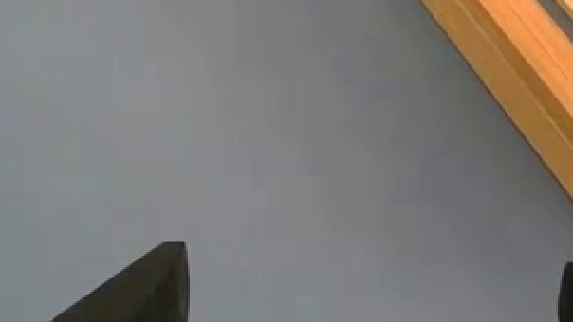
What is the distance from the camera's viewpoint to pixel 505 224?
0.20m

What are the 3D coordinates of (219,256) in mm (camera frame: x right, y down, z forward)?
(-21, 30, 193)

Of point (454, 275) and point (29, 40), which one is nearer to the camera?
point (454, 275)

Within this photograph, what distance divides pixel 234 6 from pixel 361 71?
5.6 cm

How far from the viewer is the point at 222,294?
18.7 cm

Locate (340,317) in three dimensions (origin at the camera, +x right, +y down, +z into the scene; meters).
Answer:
(0.017, 0.048, 0.185)

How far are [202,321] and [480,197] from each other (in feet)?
0.33

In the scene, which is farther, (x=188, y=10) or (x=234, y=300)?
(x=188, y=10)

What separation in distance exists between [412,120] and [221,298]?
93 mm

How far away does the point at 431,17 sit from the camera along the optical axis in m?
0.24

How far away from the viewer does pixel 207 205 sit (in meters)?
0.20

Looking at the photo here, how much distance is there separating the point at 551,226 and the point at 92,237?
0.15 m

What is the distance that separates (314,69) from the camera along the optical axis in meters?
0.23

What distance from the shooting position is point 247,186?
0.20 m

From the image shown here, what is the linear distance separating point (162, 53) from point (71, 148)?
48 millimetres

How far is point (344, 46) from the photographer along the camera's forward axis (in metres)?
0.23

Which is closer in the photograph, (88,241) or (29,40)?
(88,241)

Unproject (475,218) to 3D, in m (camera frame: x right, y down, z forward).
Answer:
(0.064, 0.020, 0.203)

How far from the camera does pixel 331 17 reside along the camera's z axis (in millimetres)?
242

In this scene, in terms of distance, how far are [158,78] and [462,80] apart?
0.11 m

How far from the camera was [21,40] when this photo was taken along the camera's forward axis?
229 mm
